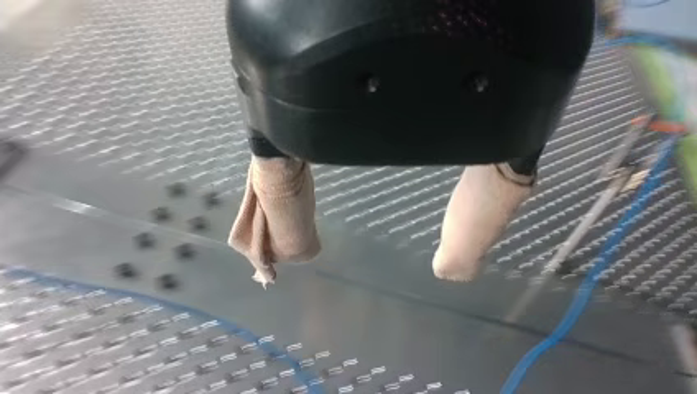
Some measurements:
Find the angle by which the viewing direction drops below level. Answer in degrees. 43°
